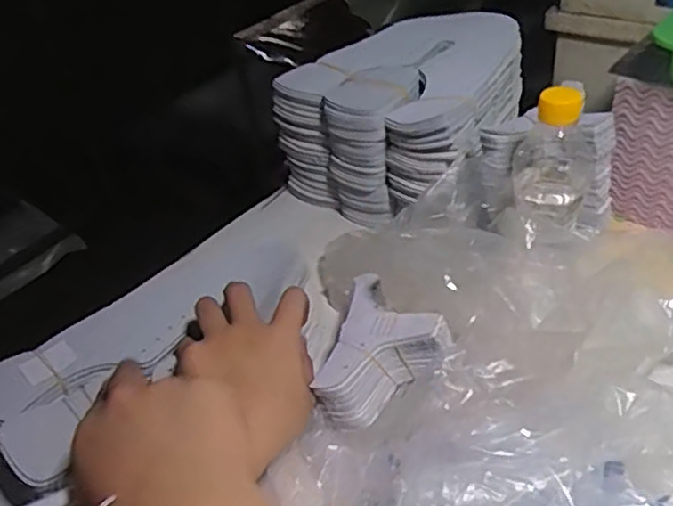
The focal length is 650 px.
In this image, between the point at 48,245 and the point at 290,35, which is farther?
the point at 48,245

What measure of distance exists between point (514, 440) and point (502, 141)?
0.273 m

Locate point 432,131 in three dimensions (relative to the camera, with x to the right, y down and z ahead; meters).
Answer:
(0.083, -0.106, 0.564)

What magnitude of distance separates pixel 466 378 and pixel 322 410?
0.345 ft

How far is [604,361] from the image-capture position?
408mm

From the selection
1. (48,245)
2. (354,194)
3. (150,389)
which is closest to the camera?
(150,389)

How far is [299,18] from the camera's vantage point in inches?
75.92

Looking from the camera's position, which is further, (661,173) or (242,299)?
(661,173)

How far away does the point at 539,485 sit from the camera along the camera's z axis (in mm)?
361

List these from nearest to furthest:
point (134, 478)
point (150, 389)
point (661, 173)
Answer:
point (134, 478) < point (150, 389) < point (661, 173)

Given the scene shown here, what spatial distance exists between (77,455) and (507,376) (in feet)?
0.910

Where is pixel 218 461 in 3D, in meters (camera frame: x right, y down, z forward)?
(-0.052, 0.091, 0.283)

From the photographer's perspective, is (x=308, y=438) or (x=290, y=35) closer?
(x=308, y=438)

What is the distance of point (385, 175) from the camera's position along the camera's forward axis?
25.09 inches

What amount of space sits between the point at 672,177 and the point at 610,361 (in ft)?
0.874

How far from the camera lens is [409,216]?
58.7cm

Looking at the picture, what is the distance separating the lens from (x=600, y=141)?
54.5cm

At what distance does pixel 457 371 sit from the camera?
45.1 cm

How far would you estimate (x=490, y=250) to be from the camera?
1.760 feet

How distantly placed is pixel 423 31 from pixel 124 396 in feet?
1.845

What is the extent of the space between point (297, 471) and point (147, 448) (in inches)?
6.48

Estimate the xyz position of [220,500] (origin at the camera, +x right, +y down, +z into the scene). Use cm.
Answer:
(-4.9, 10.3, 27.0)

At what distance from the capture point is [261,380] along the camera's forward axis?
40.5cm
